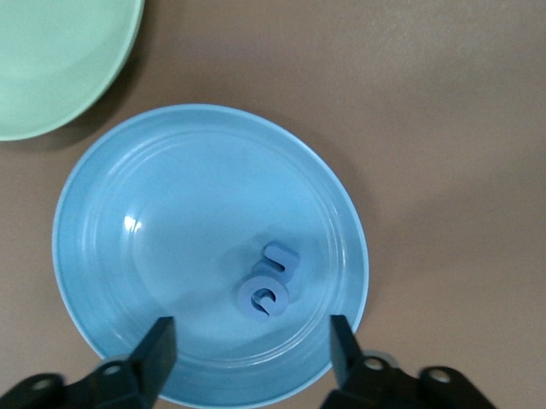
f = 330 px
depth check: the point at x=55, y=310 beyond the point at x=339, y=245?
Answer: yes
In the actual world, the plate at x=129, y=255 is how far from the point at x=132, y=239?
Answer: 0.012 m
please estimate depth for the plate at x=129, y=255
Answer: 0.228 m
